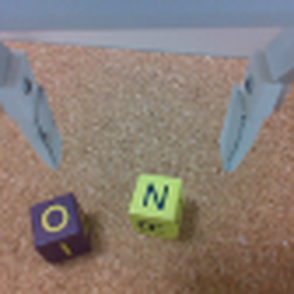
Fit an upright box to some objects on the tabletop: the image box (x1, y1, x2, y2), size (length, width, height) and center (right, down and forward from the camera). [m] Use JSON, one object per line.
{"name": "purple letter cube", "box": [32, 192, 91, 262], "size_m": [0.036, 0.036, 0.035], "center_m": [-0.065, 0.065, 0.288]}
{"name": "yellow-green letter cube", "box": [130, 175, 186, 238], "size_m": [0.037, 0.037, 0.034], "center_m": [0.009, 0.048, 0.289]}

